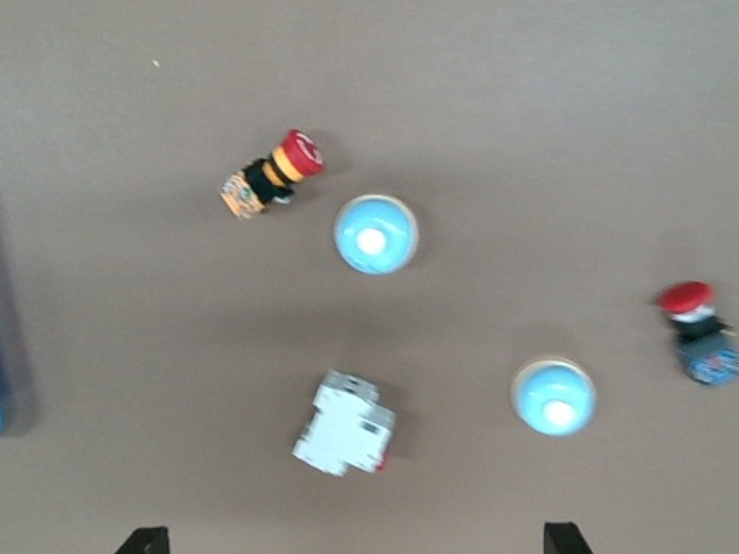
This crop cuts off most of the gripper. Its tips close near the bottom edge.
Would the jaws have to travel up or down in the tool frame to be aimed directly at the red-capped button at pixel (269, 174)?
Up
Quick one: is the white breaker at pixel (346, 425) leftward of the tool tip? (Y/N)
Y
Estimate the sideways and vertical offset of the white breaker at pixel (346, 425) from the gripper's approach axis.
Left: 2.9 centimetres, then down: 8.1 centimetres
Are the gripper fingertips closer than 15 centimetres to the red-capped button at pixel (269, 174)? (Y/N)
N
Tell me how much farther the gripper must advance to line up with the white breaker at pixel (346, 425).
Around 35.7 centimetres
